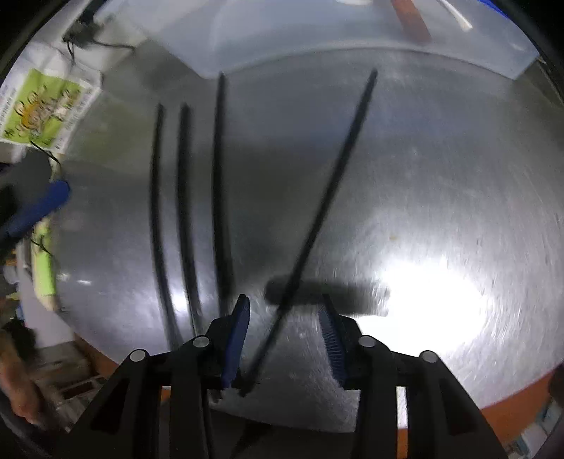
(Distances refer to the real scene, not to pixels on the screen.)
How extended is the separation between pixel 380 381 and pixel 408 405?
0.026m

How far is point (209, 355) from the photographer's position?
0.232 ft

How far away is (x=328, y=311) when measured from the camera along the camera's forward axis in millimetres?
101

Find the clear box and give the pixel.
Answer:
[318, 31]

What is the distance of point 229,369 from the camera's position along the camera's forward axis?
69 millimetres

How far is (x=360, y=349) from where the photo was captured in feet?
0.235

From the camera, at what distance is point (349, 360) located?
0.070 meters

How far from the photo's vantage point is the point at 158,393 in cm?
5.7

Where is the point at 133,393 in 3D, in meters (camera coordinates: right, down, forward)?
(-0.049, 0.050, 0.045)

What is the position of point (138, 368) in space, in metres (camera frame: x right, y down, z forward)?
(-0.053, 0.047, 0.056)

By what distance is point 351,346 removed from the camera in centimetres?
7.5

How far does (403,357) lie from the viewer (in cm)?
6.9

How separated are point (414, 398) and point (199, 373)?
79 mm

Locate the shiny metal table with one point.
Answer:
(441, 197)
